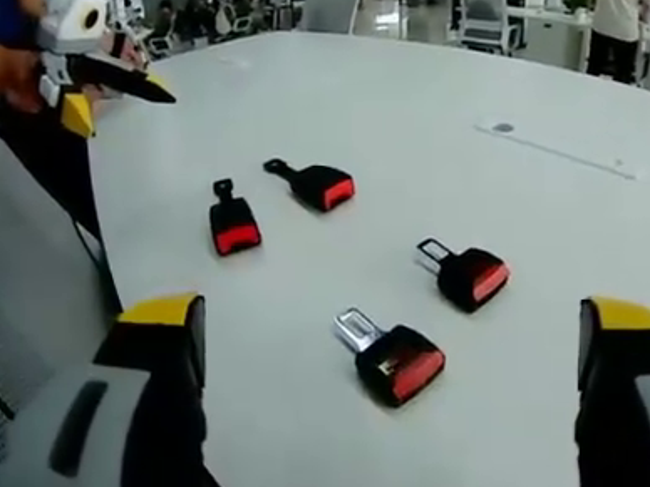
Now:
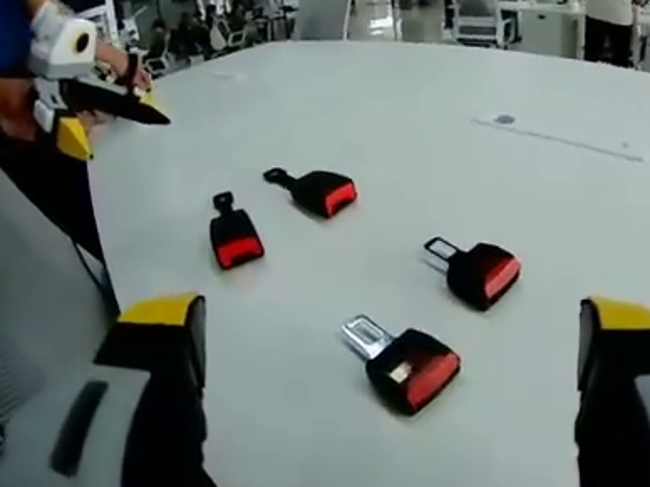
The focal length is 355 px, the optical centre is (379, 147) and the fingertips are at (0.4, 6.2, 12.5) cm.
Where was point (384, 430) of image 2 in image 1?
[370, 423]
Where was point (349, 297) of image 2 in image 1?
[342, 290]
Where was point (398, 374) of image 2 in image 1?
[386, 367]
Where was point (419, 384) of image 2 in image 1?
[405, 378]
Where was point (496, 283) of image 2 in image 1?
[485, 288]
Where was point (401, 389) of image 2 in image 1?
[388, 382]
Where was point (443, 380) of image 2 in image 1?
[428, 376]
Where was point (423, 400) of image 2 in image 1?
[408, 394]
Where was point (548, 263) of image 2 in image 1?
[539, 270]
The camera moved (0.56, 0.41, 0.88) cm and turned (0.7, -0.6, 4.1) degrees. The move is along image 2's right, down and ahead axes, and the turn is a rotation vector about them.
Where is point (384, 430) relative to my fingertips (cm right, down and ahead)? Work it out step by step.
Same point in image 1: (370, 423)
Lens distortion: too large to triangulate
Depth ~ 16.9 cm
Right of the camera ~ 0.3 cm
Down from the camera ~ 17.7 cm
Offset = (right, down, depth) - fingertips = (0.3, 17.7, 16.9) - (0.4, 6.2, 12.5) = (-0.1, 11.5, 4.4) cm
Between the fingers? no
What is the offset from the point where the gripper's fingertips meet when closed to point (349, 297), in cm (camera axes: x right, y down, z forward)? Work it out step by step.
Same point in image 1: (342, 290)
Lens distortion: small
Without the rotation = (342, 290) rotated by (-0.7, 0.6, -4.1) degrees = (356, 297)
Parallax in x = 356 - 349 = 7 px, too small to triangulate
Depth ~ 28.1 cm
Right of the camera ~ -2.6 cm
Down from the camera ~ 12.7 cm
Offset = (right, down, depth) - fingertips = (-2.6, 12.7, 28.1) - (0.4, 6.2, 12.5) = (-3.0, 6.5, 15.6) cm
Between the fingers? no
